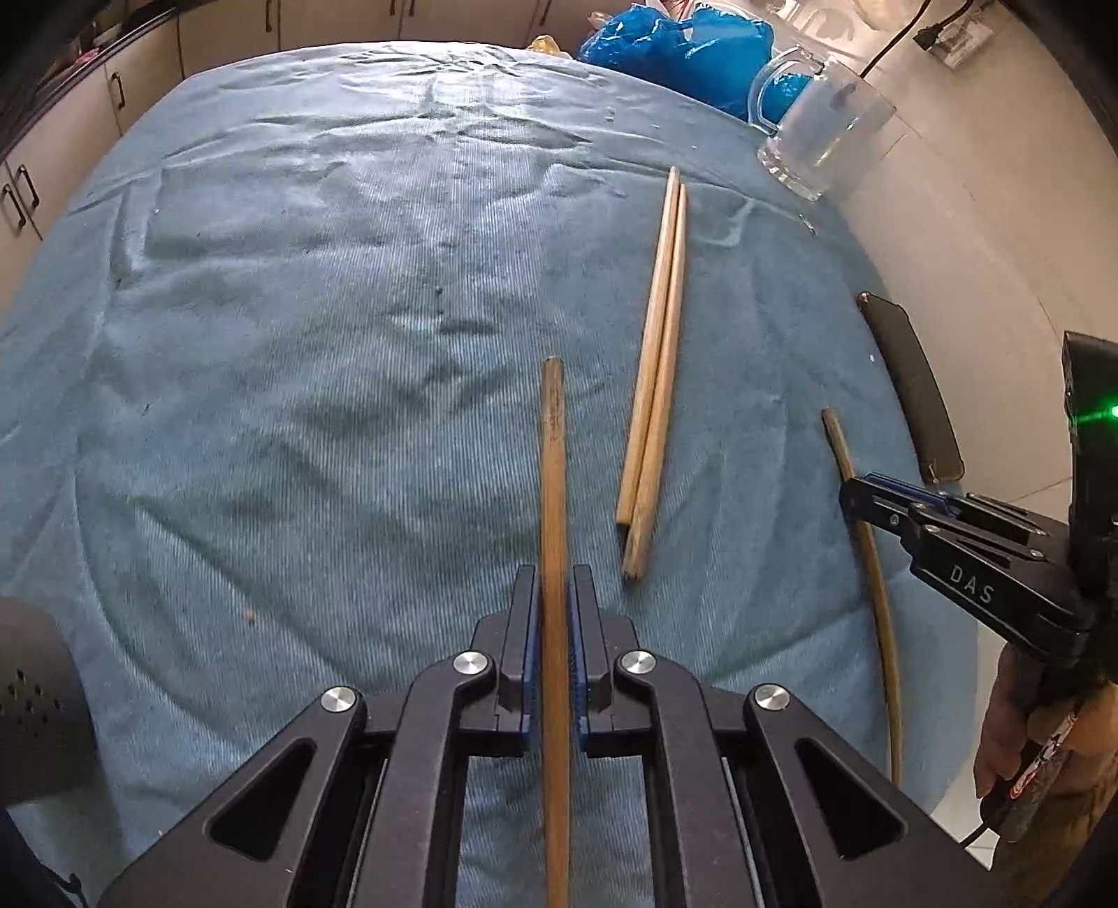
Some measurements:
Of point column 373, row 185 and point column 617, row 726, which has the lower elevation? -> Point column 373, row 185.
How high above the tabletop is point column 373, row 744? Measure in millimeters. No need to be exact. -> Approximately 53 millimeters.
